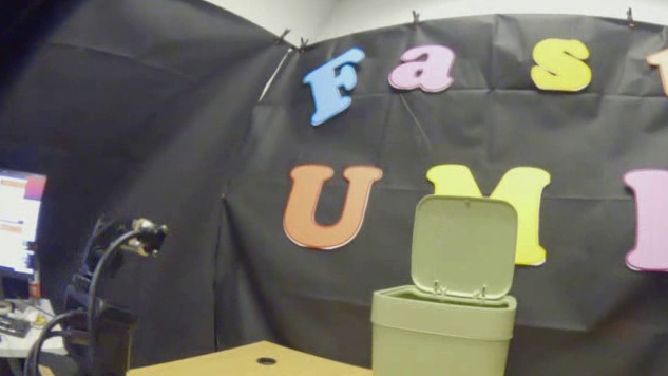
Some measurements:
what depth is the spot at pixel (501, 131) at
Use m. 0.903 m
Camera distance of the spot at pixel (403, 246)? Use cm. 91.2 cm
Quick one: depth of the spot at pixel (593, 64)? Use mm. 776 mm
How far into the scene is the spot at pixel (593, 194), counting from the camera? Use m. 0.673 m
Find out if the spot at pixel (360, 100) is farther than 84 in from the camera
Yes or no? no
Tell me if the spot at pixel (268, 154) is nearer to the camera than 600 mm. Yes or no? no
